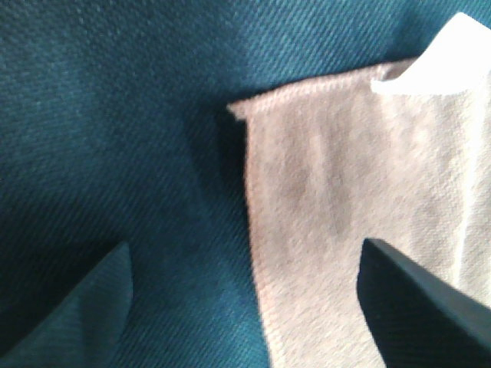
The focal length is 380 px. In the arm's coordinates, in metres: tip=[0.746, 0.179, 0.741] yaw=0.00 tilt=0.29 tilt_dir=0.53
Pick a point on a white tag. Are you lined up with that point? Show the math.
White tag: pixel (454, 63)
Spot straight below the gripper: (241, 262)
Error right in the picture ≈ 0.072 m
Error up in the picture ≈ 0.065 m
Picture right, in the arm's axes = (cos(yaw), sin(yaw)) = (cos(0.00), sin(0.00)) = (1.000, 0.000)
Picture up, in the arm's axes = (-sin(yaw), cos(yaw)) = (0.000, 1.000)
Move = error right · picture right + error up · picture up = 0.072 · (1.000, 0.000) + 0.065 · (0.000, 1.000) = (0.072, 0.065) m
Target = tip + move = (0.746, 0.179) + (0.072, 0.065) = (0.818, 0.244) m
Length of the move = √(0.072² + 0.065²) = 0.097 m
Lined up (within 0.02 m)? 0.097 ≥ 0.02, so no
